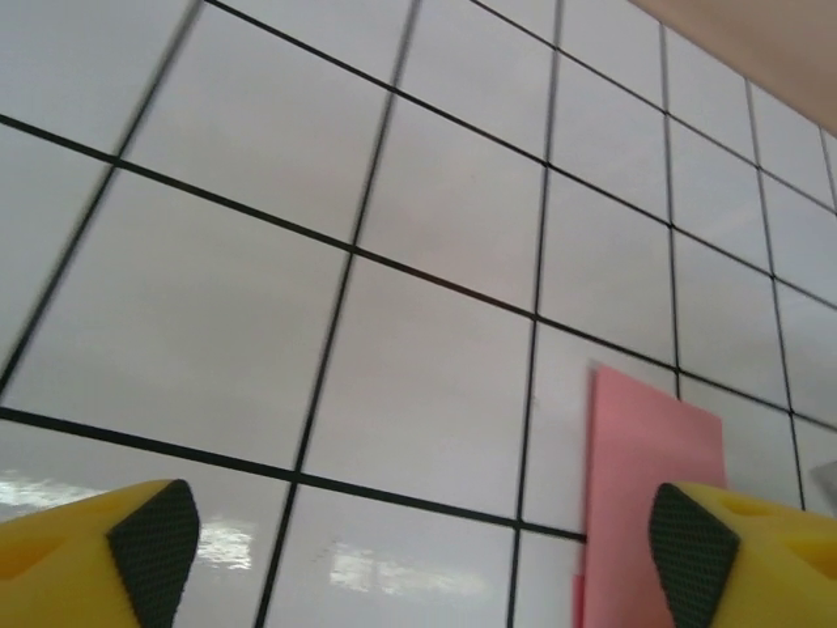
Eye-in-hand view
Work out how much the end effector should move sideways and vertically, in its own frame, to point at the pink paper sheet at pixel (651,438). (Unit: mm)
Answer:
Move 122 mm right and 106 mm down.
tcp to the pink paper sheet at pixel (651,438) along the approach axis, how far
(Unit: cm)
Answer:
14.7 cm ahead.
